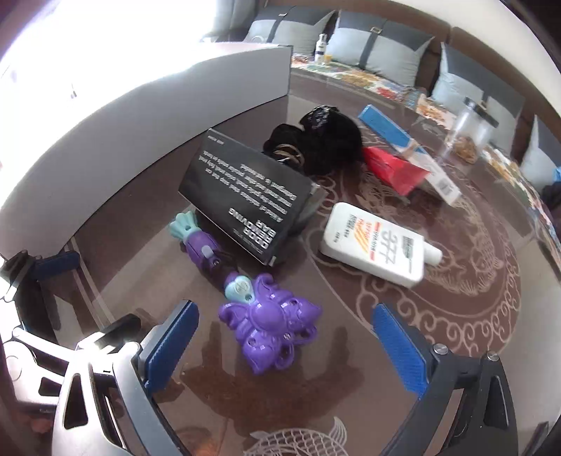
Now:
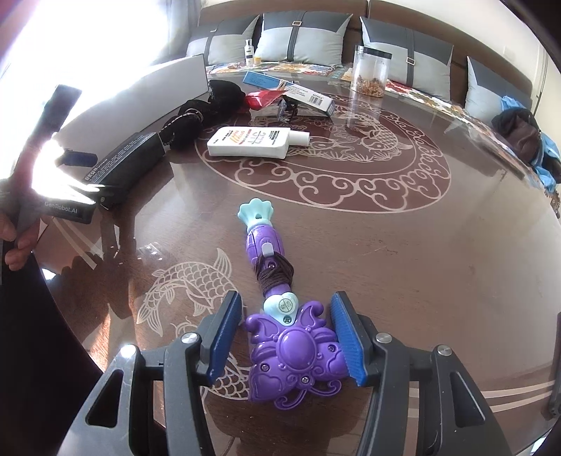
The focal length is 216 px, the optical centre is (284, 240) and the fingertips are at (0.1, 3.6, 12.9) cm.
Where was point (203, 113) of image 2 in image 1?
[305, 156]
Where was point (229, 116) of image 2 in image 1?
[332, 165]
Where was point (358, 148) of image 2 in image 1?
[469, 269]
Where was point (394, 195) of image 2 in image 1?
[483, 344]
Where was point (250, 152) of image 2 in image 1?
[382, 274]
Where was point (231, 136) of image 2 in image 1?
[356, 232]
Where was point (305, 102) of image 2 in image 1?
[433, 185]
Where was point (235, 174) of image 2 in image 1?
[356, 301]
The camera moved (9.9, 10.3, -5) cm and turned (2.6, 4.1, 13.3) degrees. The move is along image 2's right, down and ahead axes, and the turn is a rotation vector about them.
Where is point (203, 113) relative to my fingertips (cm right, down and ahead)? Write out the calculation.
Match in image 1: (305, 156)
Lens distortion: too large to triangulate
Estimated depth ≈ 23.9 cm
Right of the camera ≈ -10.8 cm
Down from the camera ≈ -17.1 cm
From the fingertips = (right, down, depth) − fingertips = (-10.8, -17.1, 23.9) − (0.1, 3.6, 12.9) = (-10.9, -20.7, 11.0) cm
If I closed now, would that point be between the fingertips? no
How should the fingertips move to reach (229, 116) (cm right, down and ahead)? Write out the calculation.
Match in image 1: (332, 165)
Lens distortion: too large to triangulate
Estimated depth ≈ 26.4 cm
Right of the camera ≈ -7.9 cm
Down from the camera ≈ -17.7 cm
From the fingertips = (right, down, depth) − fingertips = (-7.9, -17.7, 26.4) − (0.1, 3.6, 12.9) = (-8.0, -21.3, 13.5) cm
If I closed now, would that point be between the fingertips? no
